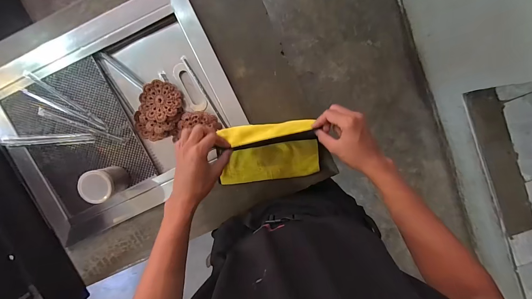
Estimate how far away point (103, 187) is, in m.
0.521
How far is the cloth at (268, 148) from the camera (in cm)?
55.4
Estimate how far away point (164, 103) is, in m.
0.569
